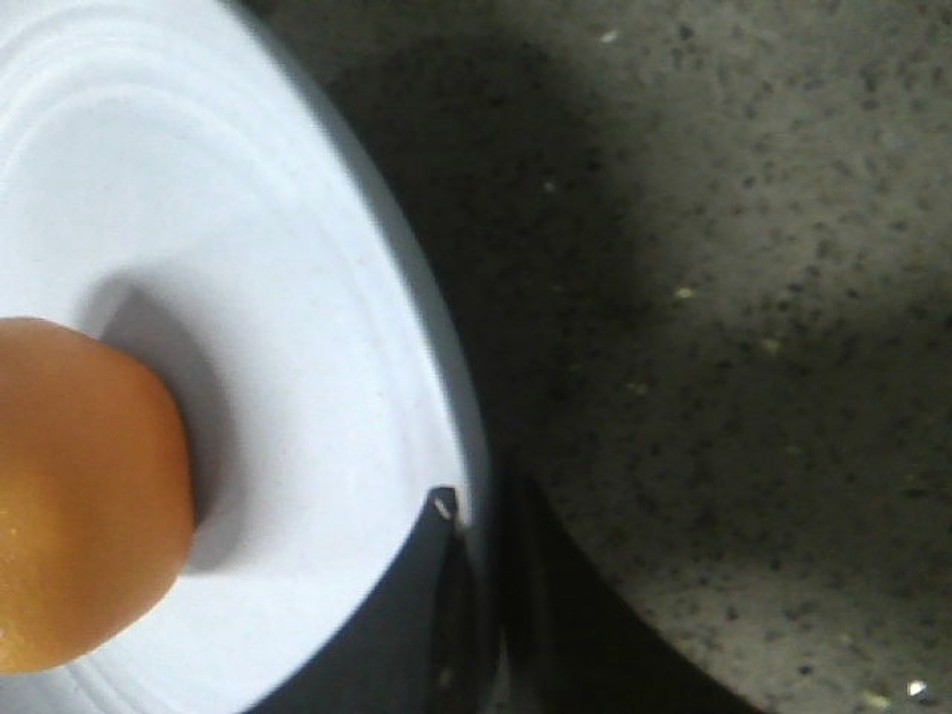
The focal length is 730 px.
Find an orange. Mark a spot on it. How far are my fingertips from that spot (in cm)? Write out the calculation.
Where the fingertips would meet: at (490, 540), depth ≈ 11.7 cm
Orange: at (94, 449), depth ≈ 14.4 cm
Ahead = object depth − fingertip depth = 14.4 − 11.7 = 2.7 cm
Right of the fingertips ≈ -7.6 cm
Down from the fingertips ≈ -1.0 cm
Straight-line distance = √(ahead² + right² + down²) = √(2.7² + (-7.6)² + (-1.0)²) = 8.1 cm
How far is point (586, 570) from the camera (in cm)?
8.6
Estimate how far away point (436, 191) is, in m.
0.161
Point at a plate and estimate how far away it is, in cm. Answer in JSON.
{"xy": [197, 216], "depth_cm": 15.1}
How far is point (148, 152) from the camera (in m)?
0.154
